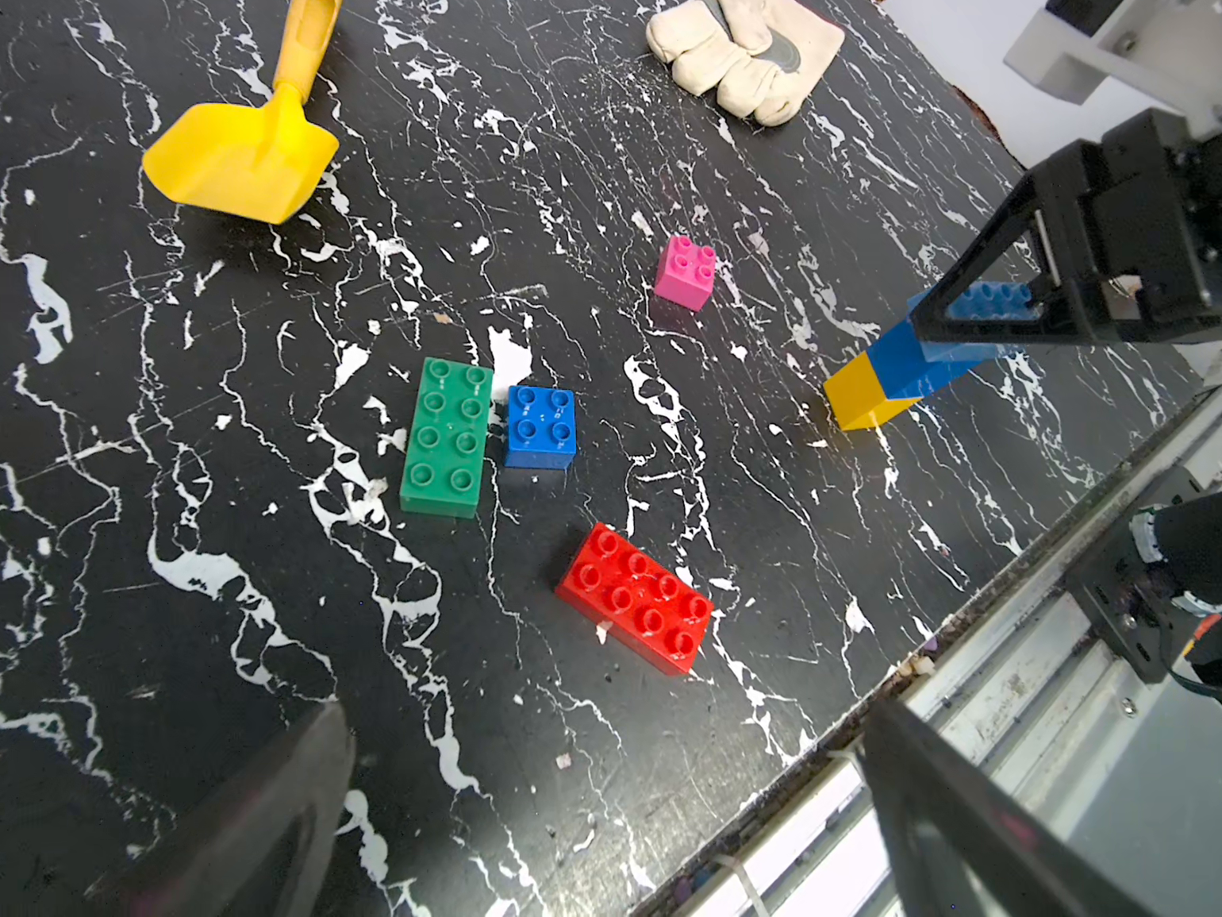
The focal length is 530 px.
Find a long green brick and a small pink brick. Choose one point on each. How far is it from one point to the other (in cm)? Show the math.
Long green brick: pixel (449, 429), depth ≈ 23.1 cm
Small pink brick: pixel (687, 263), depth ≈ 31.7 cm
Gap across the image ≈ 14.9 cm
Depth gap = 31.7 − 23.1 = 8.6 cm
Straight-line distance = √(gap across the image² + depth gap²) = √(14.9² + 8.6²) = 17.2 cm
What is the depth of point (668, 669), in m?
0.228
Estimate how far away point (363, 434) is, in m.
0.238
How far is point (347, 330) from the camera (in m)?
0.256
